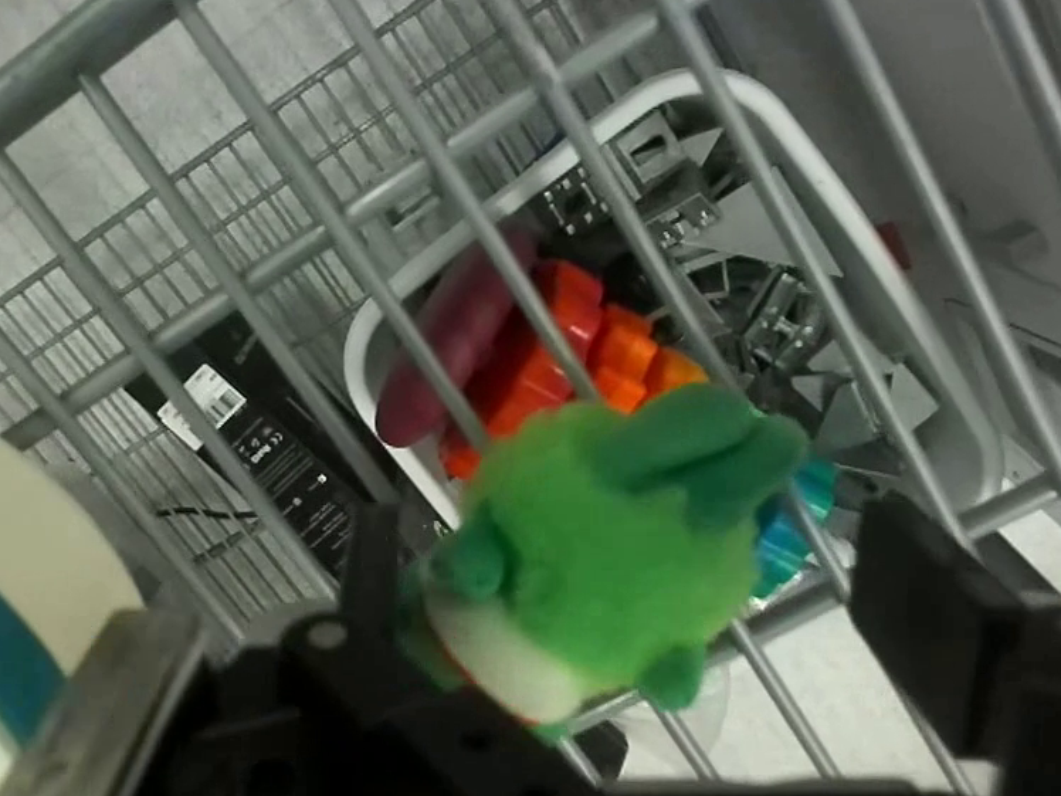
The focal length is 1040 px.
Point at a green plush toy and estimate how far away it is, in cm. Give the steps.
Position in the image: (576, 596)
Edges: (471, 480), (739, 614)
Size in the image = √((739 − 471)² + (614 − 480)²) = 300 px
Physical size ≈ 4.7 cm
Depth = focal length × physical size ÷ size in the image = 1040 × 4.7 ÷ 300 = 16.3 cm
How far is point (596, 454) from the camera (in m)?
0.159
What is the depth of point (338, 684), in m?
0.109
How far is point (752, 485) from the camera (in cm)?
15.5
